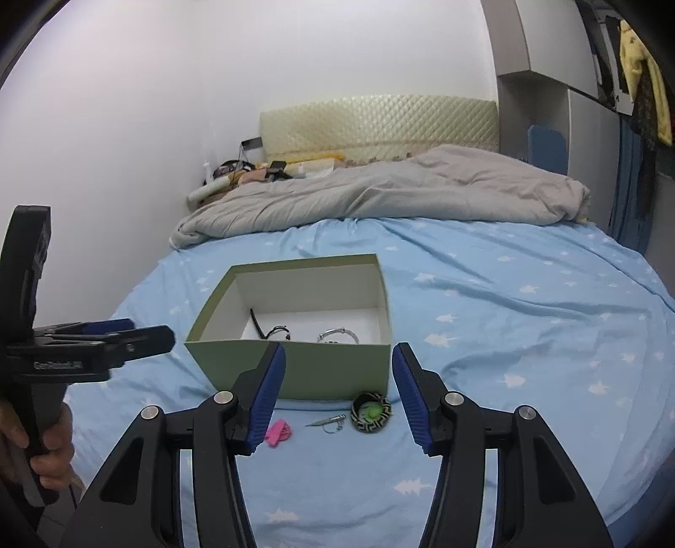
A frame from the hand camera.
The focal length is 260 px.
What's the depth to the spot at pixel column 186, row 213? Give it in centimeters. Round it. 148 cm.
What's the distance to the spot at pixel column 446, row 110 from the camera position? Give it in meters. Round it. 1.40 m from the camera.
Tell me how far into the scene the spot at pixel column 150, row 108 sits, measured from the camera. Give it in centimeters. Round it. Depth: 96 cm.
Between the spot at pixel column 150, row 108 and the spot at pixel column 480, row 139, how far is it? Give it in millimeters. They're about 2176 mm apart.
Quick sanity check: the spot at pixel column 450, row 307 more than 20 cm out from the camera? yes
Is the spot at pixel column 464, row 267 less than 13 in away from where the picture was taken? no
